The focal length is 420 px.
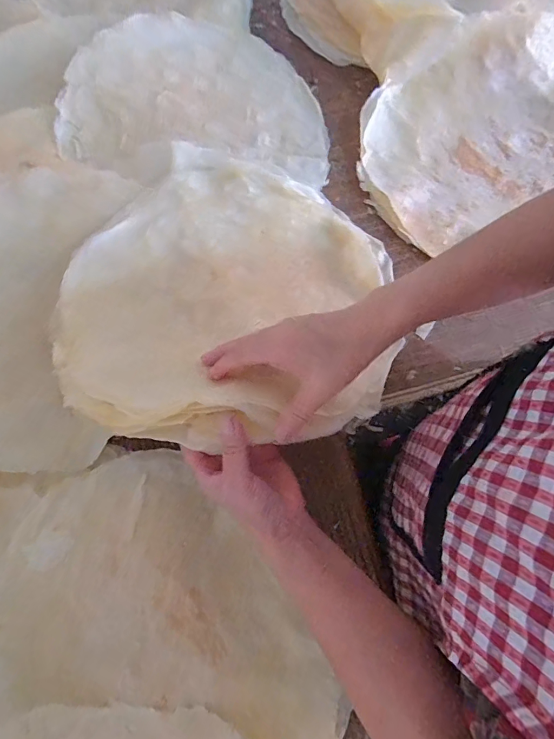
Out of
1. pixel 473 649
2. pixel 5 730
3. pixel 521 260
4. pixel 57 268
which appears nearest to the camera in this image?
pixel 473 649

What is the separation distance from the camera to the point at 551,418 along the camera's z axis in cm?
24.6

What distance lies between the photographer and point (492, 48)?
53.3 cm

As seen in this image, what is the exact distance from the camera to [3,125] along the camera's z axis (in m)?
0.52

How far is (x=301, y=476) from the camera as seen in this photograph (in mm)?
435

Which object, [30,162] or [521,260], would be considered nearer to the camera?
[521,260]

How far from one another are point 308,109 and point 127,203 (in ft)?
0.91

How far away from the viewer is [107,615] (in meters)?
0.39

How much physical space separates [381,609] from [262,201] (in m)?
0.44

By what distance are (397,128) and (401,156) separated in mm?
39

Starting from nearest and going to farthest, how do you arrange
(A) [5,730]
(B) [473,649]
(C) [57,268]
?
(B) [473,649] < (A) [5,730] < (C) [57,268]

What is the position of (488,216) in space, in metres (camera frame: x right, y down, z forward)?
(0.261, -0.189, 0.513)

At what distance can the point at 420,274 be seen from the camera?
32.1 centimetres

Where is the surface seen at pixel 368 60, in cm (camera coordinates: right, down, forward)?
(12.4, -42.1, 56.7)

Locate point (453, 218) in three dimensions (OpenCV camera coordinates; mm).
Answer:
(217, -185, 511)

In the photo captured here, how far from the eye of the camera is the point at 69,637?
15.13 inches

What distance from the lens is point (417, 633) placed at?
30.4cm

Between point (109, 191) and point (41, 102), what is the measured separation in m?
0.15

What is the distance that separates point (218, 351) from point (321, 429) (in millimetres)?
112

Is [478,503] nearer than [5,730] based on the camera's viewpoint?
Yes

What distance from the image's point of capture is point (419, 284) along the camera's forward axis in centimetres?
31.6

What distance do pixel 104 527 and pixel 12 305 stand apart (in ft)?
0.93

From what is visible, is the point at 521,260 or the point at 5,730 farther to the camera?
the point at 5,730
